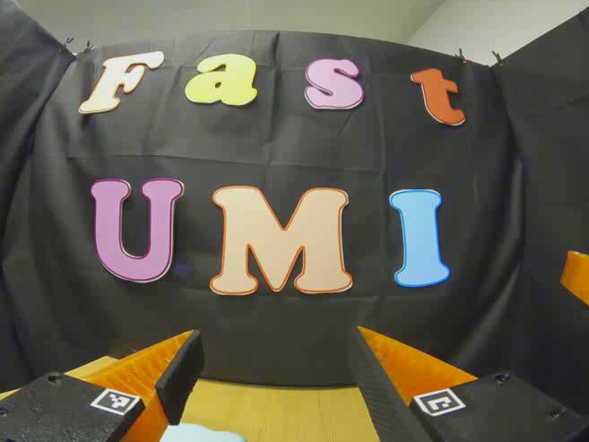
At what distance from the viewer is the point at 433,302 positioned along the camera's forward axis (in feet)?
2.193

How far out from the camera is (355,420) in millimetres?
476

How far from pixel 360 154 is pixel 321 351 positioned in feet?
1.906

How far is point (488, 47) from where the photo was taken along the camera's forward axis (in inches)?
44.03

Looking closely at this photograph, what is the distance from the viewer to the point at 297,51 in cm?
76.4

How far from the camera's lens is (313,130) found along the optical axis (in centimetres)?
72.7

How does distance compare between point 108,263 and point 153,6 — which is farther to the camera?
point 153,6

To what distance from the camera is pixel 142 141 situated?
2.255ft

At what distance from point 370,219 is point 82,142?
87.8 cm

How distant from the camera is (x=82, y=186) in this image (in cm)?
66.2

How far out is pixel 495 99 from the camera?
2.607 feet

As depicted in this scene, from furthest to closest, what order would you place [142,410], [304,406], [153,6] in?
[153,6] → [304,406] → [142,410]

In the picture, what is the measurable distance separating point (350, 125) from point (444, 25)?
5.976 ft

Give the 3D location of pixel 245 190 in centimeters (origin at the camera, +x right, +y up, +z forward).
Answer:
(-11.8, 8.3, 67.6)

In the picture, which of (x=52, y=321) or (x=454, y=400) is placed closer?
(x=454, y=400)

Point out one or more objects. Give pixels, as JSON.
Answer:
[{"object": "wooden table", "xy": [316, 435]}]

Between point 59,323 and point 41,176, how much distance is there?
54.9 cm

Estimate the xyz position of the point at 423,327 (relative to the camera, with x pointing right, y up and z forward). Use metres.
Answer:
(0.345, -0.323, 0.660)
